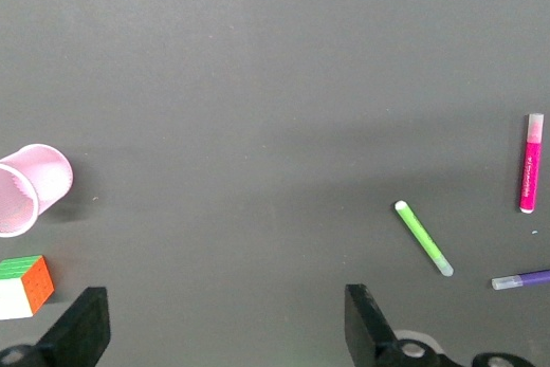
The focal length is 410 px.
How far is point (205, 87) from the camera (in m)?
0.510
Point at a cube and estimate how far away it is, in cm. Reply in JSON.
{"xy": [16, 286], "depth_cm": 53.4}
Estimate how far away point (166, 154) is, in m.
0.537
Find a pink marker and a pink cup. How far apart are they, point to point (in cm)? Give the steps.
Pink marker: at (533, 143), depth ≈ 50.6 cm
Pink cup: at (2, 195), depth ≈ 50.5 cm
Gap across the image ≈ 66.3 cm
Depth gap = 50.6 − 50.5 = 0.1 cm
Distance = √(gap across the image² + depth gap²) = √(66.3² + 0.1²) = 66.3 cm
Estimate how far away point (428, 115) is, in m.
0.511
